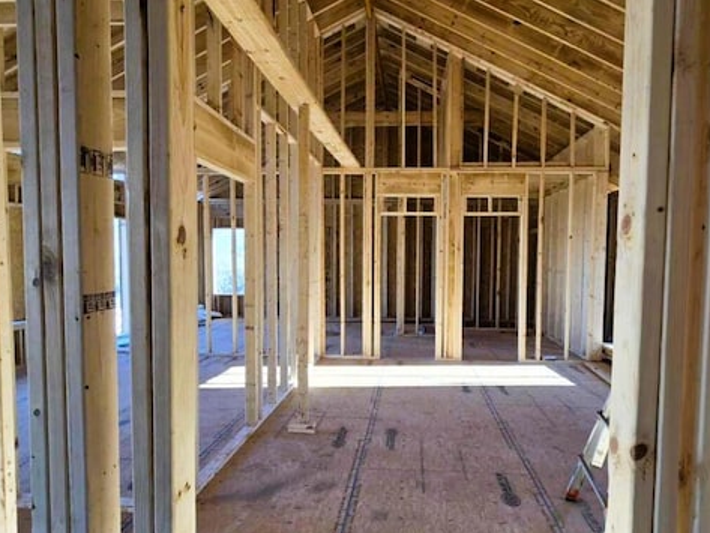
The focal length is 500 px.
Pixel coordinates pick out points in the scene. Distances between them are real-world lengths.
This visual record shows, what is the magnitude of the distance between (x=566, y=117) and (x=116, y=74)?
604 centimetres

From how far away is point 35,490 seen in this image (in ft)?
3.67

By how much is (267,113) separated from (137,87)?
3.67m

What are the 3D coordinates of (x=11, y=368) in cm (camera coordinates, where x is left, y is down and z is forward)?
(107, 32, 160)

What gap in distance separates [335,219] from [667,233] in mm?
10651

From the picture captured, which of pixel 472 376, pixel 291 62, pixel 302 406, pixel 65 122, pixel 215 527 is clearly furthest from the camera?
pixel 472 376

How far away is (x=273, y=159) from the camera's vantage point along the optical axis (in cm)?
467

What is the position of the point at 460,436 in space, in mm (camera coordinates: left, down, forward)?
(-906, 1459, 4220)

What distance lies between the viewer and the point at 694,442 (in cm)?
94

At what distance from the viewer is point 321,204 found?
7357 mm

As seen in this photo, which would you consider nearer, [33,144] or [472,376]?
[33,144]

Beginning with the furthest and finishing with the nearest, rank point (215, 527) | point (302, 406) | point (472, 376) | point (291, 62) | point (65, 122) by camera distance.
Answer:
point (472, 376), point (302, 406), point (291, 62), point (215, 527), point (65, 122)

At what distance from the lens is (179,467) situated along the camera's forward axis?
3.85ft

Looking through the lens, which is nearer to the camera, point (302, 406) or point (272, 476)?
point (272, 476)

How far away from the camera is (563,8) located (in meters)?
4.72

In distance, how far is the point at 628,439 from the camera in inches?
38.6

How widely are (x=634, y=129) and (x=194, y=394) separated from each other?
1.16 metres

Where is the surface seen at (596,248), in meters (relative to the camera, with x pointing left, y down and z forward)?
(-3.49, -0.26, 7.04)

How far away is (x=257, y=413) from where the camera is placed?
445 centimetres

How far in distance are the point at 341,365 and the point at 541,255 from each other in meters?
3.31

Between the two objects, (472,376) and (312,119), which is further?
(472,376)

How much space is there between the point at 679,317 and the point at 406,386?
5110mm

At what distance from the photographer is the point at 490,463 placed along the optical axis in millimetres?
3649
